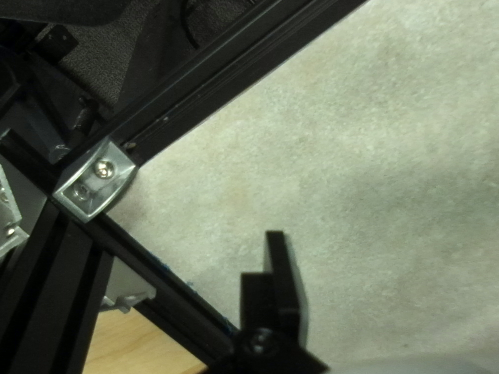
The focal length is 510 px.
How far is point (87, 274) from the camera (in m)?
0.21
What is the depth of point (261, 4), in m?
0.20
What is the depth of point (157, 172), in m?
0.23
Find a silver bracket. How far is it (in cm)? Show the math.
Location: (95, 177)
Endpoints: (65, 207), (123, 153)
Size in the image = √((123 - 65)² + (207 - 153)²) = 79 px
Physical size ≈ 3.5 cm
Depth = focal length · physical size / size in the image = 510 · 3.5 / 79 = 22.6 cm
